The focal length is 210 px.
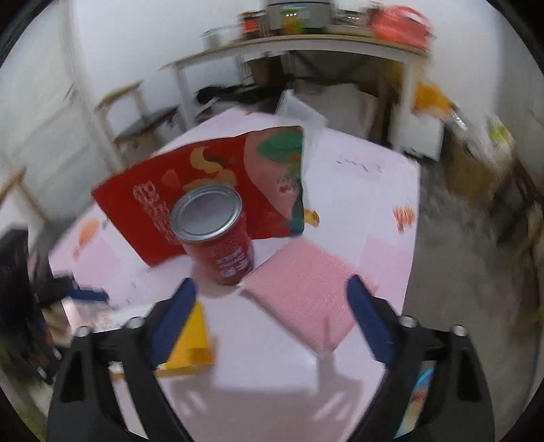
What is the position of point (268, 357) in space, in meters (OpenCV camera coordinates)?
(-0.001, 0.120, 0.162)

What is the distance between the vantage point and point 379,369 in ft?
0.456

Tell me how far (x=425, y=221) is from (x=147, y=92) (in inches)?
75.93

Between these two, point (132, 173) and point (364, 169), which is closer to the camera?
point (132, 173)

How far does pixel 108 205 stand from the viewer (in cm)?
15.7

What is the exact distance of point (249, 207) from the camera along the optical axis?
0.725 ft

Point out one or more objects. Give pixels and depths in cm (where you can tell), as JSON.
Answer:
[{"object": "pink bubble mailer", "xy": [306, 292], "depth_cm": 16.7}, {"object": "shelf table", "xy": [306, 44]}, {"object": "snack bag", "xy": [224, 180], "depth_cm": 19.3}, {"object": "red can", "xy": [214, 235], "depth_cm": 15.2}]

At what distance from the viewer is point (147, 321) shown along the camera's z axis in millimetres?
69

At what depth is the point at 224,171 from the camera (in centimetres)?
18.5

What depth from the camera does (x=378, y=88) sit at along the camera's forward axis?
0.990 meters

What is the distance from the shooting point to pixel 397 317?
2.75 inches

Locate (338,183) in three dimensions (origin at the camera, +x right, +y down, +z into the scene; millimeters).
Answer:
(108, -64, 314)

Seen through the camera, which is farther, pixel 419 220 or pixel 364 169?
pixel 419 220

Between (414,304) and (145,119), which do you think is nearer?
(414,304)

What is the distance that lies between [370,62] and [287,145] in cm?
151.6

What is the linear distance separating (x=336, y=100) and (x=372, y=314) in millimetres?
1235

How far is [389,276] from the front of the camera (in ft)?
0.662

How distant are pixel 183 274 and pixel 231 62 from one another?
5.187 feet
